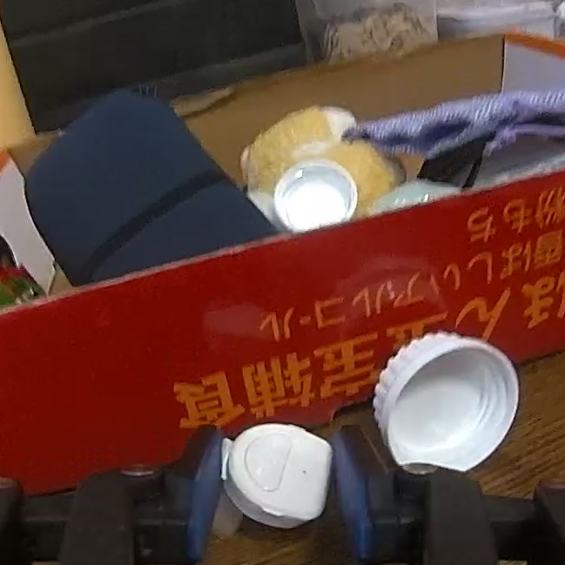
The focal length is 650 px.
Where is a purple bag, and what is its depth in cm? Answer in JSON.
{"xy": [502, 109], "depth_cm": 20.9}
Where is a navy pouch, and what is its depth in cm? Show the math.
Position in the image: (145, 187)
Edges: (64, 273), (205, 150)
Span in the image = sqrt((205 - 64)^2 + (273 - 150)^2) = 187 px
True span ≈ 7.0 cm
Distance = focal length * true span / span in the image = 650 * 7.0 / 187 = 24.3 cm
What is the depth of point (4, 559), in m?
0.08
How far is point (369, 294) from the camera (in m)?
0.18
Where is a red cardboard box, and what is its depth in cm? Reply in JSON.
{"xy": [110, 344], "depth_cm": 17.5}
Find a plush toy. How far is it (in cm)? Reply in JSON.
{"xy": [328, 152], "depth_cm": 25.7}
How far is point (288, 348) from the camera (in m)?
0.19
